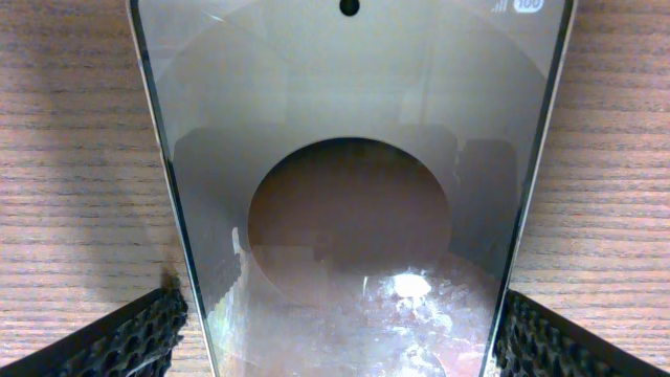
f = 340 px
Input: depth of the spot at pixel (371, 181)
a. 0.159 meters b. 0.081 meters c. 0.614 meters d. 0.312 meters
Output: b
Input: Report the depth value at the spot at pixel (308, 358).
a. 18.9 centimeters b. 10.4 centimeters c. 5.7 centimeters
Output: b
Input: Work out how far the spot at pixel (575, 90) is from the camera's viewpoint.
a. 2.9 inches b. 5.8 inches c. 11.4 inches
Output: a
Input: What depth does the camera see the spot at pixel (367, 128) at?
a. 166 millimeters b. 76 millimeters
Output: b
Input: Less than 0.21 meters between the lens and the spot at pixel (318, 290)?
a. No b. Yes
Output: b
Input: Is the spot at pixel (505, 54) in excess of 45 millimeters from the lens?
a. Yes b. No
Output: a
